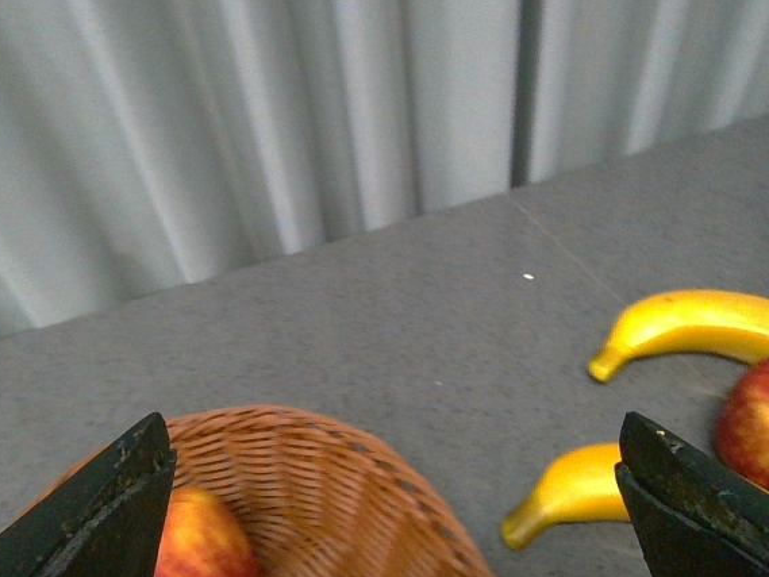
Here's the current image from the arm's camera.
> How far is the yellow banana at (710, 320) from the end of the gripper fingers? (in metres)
0.329 m.
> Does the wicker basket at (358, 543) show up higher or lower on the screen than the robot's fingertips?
Lower.
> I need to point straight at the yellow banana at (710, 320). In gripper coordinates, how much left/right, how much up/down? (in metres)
0.228 m to the right; 0.107 m down.
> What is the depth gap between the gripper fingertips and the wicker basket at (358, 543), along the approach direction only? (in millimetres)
98 mm.
